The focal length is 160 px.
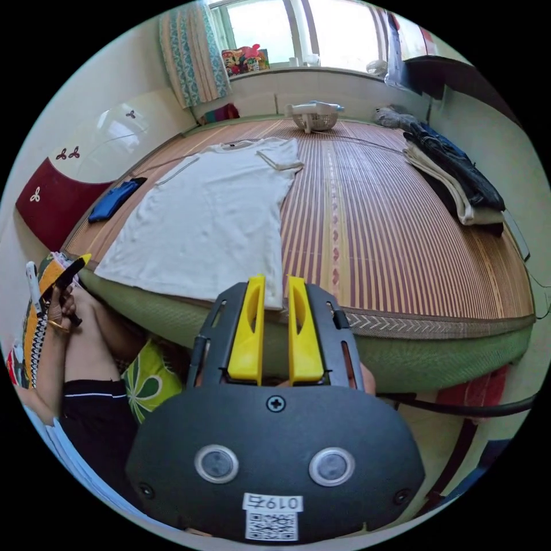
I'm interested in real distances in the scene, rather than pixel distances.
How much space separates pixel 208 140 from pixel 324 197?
142.3 centimetres

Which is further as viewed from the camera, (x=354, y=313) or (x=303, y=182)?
(x=303, y=182)

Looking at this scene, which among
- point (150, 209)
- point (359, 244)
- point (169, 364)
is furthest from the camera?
point (150, 209)

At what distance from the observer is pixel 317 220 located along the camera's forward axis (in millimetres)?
393

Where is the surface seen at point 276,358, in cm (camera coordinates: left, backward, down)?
(0.0, -30.0, 16.0)

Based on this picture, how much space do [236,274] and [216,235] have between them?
15.3cm

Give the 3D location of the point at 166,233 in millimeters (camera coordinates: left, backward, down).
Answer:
(381, -470, -154)

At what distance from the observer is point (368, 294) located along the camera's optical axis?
0.283 meters

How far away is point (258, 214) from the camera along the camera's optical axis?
0.425 metres

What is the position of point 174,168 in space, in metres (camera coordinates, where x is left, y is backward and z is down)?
(0.624, -0.729, -0.672)

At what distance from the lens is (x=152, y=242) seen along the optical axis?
464 mm

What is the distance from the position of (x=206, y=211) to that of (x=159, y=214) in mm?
251

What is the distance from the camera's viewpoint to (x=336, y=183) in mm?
468

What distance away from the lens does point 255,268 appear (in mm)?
348

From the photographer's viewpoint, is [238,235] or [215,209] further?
[215,209]

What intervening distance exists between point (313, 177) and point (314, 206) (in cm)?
17.4

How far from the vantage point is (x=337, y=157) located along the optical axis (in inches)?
22.69

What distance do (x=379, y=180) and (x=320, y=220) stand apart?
34.8 centimetres

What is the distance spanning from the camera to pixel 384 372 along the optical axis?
0.258 meters

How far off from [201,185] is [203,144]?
0.961 meters

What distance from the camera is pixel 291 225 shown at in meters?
0.396

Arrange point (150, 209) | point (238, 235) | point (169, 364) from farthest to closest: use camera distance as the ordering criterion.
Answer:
point (150, 209) → point (169, 364) → point (238, 235)

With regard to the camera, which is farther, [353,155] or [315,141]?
[315,141]
